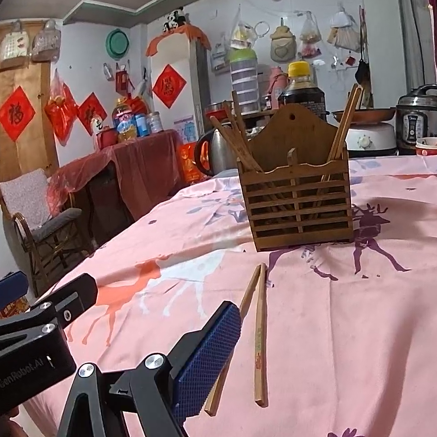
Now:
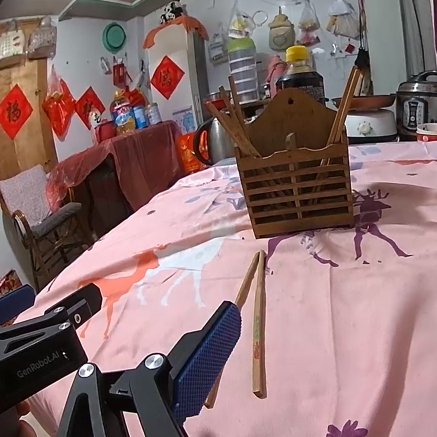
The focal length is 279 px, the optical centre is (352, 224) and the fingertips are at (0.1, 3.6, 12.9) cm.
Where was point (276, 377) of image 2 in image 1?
[277, 387]
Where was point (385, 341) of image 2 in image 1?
[383, 353]
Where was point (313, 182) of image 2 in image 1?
[314, 197]
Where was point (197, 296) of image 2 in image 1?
[200, 307]
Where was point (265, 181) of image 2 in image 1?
[267, 195]
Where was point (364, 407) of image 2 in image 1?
[363, 416]
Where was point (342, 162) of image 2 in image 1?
[342, 178]
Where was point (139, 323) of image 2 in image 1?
[141, 331]
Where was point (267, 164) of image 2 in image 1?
[269, 179]
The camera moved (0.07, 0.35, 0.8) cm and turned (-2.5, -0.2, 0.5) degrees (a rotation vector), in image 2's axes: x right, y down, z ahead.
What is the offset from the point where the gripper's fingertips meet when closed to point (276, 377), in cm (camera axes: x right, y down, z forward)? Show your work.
Same point in image 1: (277, 387)
Lens distortion: too large to triangulate
Estimated depth ≈ 17.9 cm
Right of the camera ≈ -5.7 cm
Down from the camera ≈ 11.4 cm
Offset = (right, down, depth) - fingertips = (-5.7, 11.4, 17.9) - (0.1, 3.6, 12.9) = (-5.8, 7.8, 5.0) cm
Is that point where the fingertips would close? no
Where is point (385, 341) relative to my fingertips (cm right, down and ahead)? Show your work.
Same point in image 1: (383, 353)
Lens distortion: too large to triangulate
Estimated depth ≈ 20.1 cm
Right of the camera ≈ 2.5 cm
Down from the camera ≈ 9.0 cm
Offset = (right, down, depth) - fingertips = (2.5, 9.0, 20.1) - (0.1, 3.6, 12.9) = (2.4, 5.4, 7.2) cm
Is that point where the fingertips would close? no
